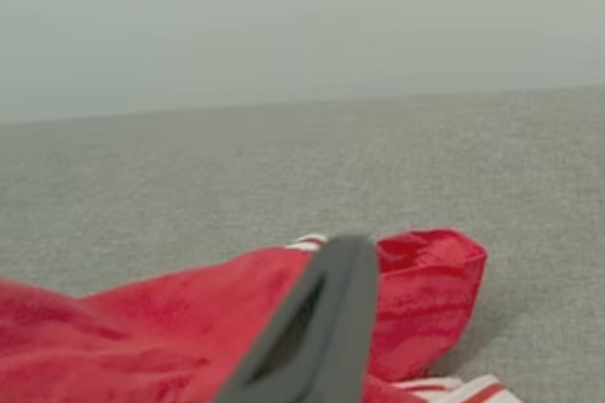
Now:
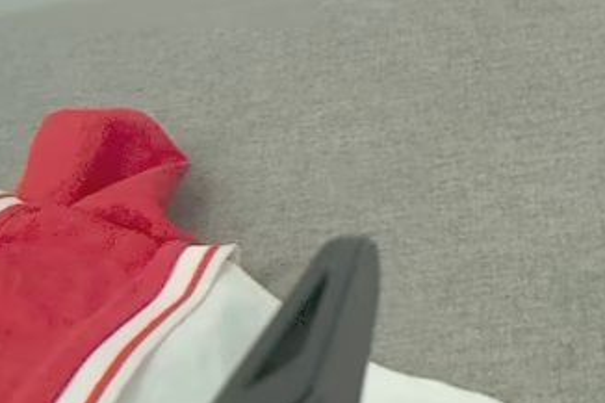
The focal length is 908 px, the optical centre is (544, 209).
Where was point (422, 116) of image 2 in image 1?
[554, 242]
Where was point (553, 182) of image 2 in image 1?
out of view
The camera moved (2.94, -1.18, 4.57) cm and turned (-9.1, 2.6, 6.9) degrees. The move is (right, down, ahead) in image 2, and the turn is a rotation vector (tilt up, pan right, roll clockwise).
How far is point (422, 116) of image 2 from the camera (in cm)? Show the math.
Match in image 1: (554, 242)
Lens distortion: small
Without the rotation = (554, 242) rotated by (9.1, -2.6, -6.9) degrees = (508, 99)
Shift in x = 508 - 422 = 86 px
Pixels from centre = 508 - 544 = -36 px
Depth = (focal length · move right - pixels from centre · move ahead) / shift = (908 · 2.94 - (-36) · 4.57) / 86 = (2669.52 - (-164.52)) / 86 = 2834.04 / 86 = 33.0 cm
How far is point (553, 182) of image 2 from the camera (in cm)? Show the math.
Match in image 1: out of view, so can't triangulate
Depth by eye ≈ 29.2 cm
